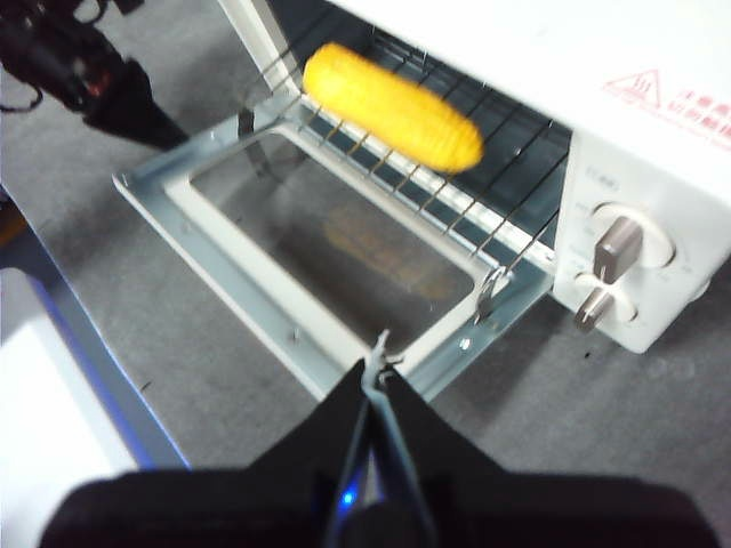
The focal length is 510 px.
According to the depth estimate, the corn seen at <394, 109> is 32.5 centimeters from the camera.
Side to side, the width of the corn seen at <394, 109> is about 4.2 centimeters.
